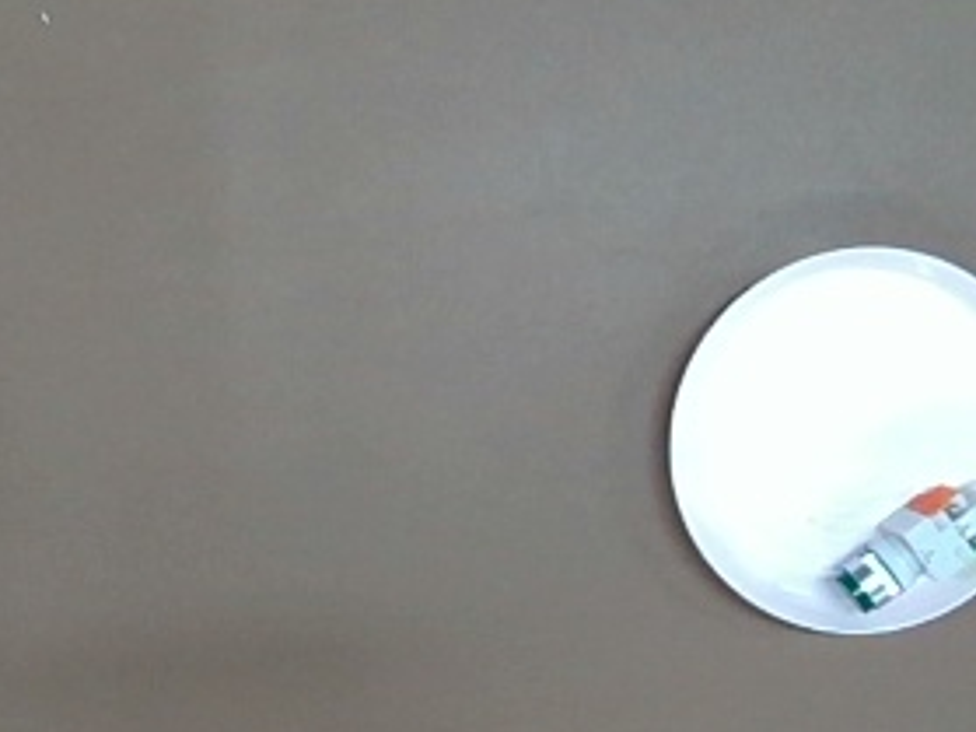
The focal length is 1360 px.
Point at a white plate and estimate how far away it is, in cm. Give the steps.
Location: (872, 376)
Edge pixels: (780, 272), (949, 610)
Size in the image = sqrt((949 - 780)**2 + (610 - 272)**2) = 378 px
Actual size ~ 18.3 cm
Depth = focal length * actual size / size in the image = 1360 * 18.3 / 378 = 65.8 cm
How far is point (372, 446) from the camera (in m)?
0.673
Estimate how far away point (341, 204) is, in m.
0.658
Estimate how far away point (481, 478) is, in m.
0.673
